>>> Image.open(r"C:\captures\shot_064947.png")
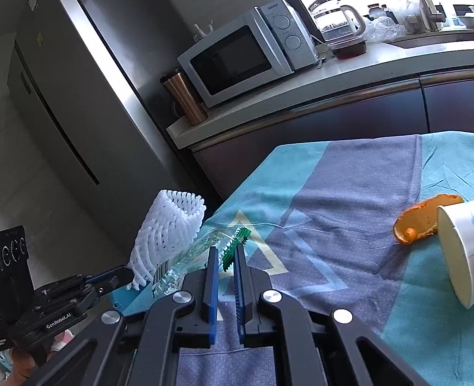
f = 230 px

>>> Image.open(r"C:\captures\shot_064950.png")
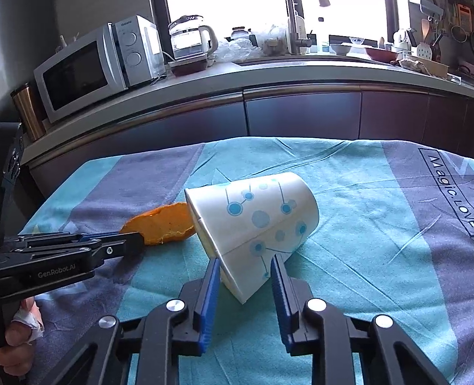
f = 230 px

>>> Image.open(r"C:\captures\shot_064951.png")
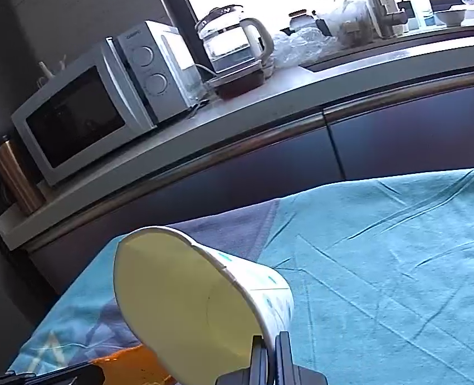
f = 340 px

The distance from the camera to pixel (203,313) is 6.3 in.
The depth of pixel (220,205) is 24.8 in.
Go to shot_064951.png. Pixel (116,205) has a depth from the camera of 25.3 in.
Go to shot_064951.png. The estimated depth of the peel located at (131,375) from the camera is 7.2 in.
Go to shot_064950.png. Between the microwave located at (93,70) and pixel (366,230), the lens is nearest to pixel (366,230).
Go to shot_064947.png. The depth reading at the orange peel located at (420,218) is 6.2 in.
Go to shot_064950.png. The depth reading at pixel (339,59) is 34.2 in.
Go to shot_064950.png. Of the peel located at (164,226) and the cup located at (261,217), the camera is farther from the peel.
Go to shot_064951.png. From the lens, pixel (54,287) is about 29.4 in away.
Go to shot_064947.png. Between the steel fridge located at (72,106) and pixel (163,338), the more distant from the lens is the steel fridge located at (72,106).
